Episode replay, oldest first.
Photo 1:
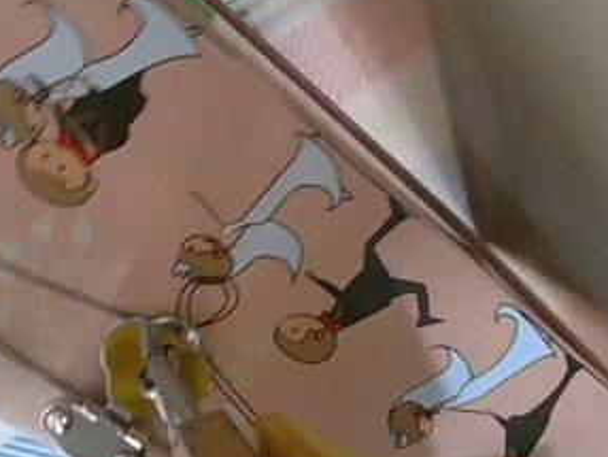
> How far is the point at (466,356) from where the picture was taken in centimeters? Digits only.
17.7
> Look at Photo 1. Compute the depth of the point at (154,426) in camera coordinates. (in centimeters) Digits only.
16.0
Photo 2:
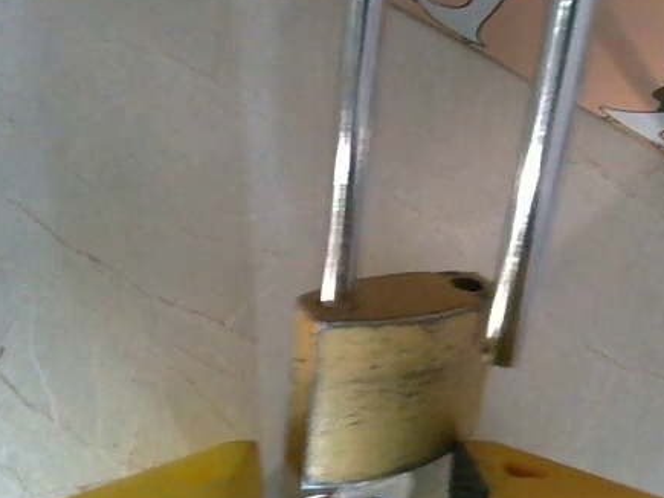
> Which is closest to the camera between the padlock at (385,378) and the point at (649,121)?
padlock at (385,378)
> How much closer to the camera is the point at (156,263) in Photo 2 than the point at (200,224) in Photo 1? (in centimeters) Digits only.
5.8
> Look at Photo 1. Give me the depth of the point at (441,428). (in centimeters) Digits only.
18.4
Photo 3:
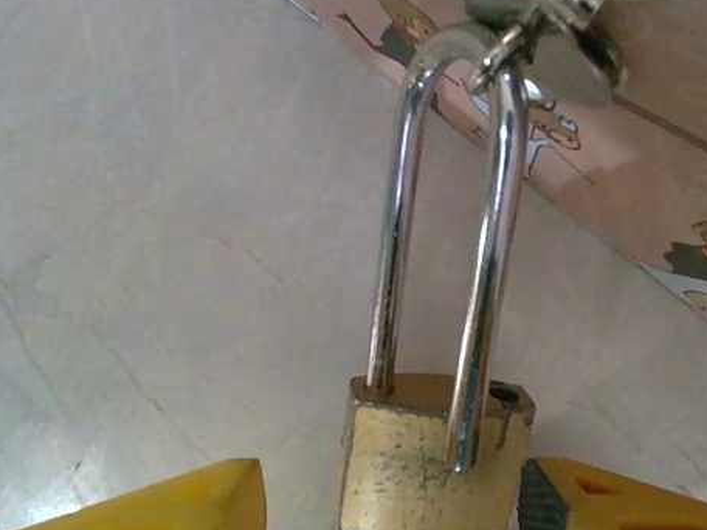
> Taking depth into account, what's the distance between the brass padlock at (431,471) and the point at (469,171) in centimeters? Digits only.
5.8
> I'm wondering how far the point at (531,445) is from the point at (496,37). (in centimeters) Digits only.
7.5
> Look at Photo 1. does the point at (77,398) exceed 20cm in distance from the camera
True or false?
False
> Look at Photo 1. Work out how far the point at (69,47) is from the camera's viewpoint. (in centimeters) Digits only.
14.0
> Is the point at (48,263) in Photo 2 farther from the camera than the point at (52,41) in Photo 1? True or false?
False
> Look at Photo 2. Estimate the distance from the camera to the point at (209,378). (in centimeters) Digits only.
9.7
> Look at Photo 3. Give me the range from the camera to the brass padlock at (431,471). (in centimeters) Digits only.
9.2
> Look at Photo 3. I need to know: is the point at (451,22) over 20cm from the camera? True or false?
False
